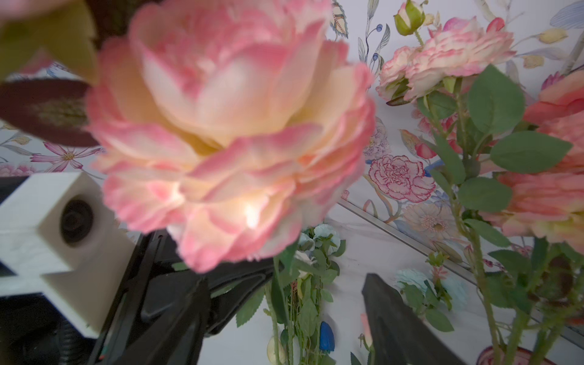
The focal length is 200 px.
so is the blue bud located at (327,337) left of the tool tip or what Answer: No
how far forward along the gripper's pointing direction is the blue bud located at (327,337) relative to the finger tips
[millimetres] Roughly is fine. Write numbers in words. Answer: One hundred sixty-four millimetres
